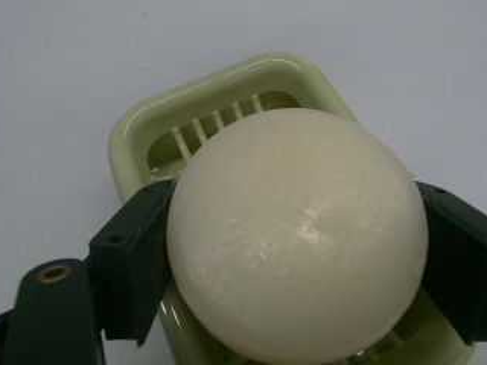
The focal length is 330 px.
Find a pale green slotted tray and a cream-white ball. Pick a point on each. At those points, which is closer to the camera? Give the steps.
Pale green slotted tray: at (165, 126), depth: about 12.7 cm
Cream-white ball: at (297, 227), depth: about 6.9 cm
Compare the depths: 6.9 < 12.7
Closer to the camera: cream-white ball
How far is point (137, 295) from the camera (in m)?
0.07
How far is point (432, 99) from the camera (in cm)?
15.6
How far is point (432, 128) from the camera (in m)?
0.15
